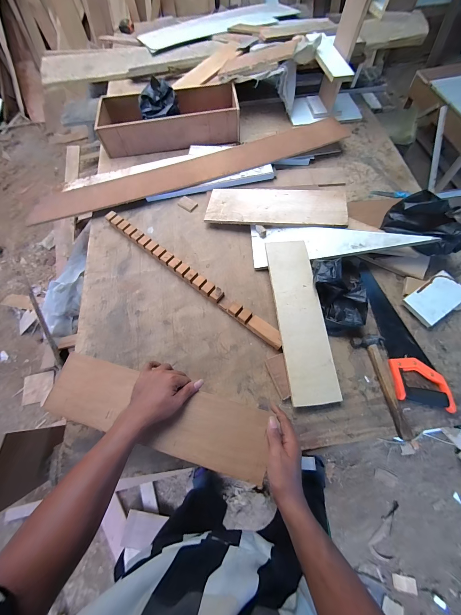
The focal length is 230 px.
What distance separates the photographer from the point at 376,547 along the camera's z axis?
1078mm

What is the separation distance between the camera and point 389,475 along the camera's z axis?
3.915 ft

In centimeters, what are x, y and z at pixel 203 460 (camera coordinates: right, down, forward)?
(-5.1, 28.8, 44.0)

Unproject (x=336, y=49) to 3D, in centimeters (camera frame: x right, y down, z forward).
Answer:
(39.8, -96.2, 87.8)

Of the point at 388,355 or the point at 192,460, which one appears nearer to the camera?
the point at 192,460

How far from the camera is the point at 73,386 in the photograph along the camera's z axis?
19.58 inches

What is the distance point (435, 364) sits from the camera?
24.15 inches

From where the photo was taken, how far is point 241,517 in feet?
3.76

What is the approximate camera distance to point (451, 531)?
107.7 cm

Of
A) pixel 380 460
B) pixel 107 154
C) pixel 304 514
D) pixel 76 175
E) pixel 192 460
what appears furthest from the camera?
pixel 76 175

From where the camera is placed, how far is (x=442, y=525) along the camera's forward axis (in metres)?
1.09

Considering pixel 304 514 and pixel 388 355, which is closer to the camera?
pixel 304 514

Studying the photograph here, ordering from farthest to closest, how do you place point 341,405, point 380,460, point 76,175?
point 76,175, point 380,460, point 341,405

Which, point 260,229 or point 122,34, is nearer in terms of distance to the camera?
point 260,229

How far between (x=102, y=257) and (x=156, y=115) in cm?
61.7

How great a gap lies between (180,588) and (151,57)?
1914 millimetres

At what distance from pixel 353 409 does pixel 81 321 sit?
0.79 metres

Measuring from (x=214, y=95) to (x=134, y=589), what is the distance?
1432mm

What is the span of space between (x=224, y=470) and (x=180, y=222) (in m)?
0.75

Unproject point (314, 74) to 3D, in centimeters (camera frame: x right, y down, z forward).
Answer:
(37.3, -103.2, 104.1)

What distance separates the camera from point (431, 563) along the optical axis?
103.9 cm

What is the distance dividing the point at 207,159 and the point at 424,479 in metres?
1.79

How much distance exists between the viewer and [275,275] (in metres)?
0.67
